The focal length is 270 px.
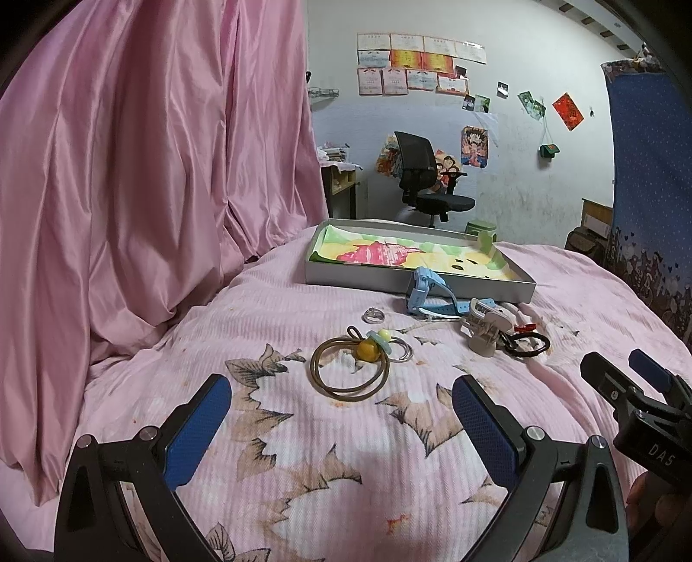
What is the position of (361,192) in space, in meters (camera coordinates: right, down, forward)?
(0.170, -0.936, 2.156)

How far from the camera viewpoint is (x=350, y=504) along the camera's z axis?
0.355 ft

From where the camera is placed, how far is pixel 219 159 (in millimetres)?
562

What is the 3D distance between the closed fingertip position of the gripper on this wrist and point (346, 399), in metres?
0.043

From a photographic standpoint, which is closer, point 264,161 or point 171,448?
point 171,448

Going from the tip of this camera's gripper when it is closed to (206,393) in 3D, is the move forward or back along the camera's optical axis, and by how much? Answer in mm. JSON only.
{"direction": "back", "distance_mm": 43}

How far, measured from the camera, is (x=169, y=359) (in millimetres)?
230

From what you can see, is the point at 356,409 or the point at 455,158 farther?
the point at 455,158

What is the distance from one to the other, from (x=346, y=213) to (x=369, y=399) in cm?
222.6

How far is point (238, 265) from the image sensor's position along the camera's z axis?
592mm

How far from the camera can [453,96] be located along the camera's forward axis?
63.10 inches

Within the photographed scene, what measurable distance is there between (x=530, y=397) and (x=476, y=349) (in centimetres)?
8.8

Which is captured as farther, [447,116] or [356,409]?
[447,116]

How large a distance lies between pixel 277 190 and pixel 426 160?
4.490 feet

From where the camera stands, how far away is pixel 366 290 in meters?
0.341

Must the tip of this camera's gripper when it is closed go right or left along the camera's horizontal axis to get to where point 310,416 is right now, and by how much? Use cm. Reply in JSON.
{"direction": "left", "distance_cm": 1.9}

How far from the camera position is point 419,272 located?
0.288m

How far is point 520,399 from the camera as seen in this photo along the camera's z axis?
16.3 centimetres

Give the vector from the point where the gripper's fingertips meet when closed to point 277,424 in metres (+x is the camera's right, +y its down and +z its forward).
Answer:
(-0.040, 0.042, 0.019)

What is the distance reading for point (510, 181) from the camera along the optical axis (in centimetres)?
184.2

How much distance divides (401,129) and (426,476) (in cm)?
234.8

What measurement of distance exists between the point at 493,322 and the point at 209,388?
26.6cm

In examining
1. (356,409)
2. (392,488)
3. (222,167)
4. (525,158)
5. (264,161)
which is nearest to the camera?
(392,488)

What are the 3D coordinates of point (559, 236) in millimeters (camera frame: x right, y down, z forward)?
(2156, -639, 1936)

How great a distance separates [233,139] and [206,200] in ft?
1.532

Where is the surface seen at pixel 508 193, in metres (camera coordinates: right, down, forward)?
(1.490, -0.957, 1.898)

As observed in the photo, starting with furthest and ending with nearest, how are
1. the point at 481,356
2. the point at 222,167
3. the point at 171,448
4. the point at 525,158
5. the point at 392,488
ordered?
the point at 525,158
the point at 222,167
the point at 481,356
the point at 392,488
the point at 171,448
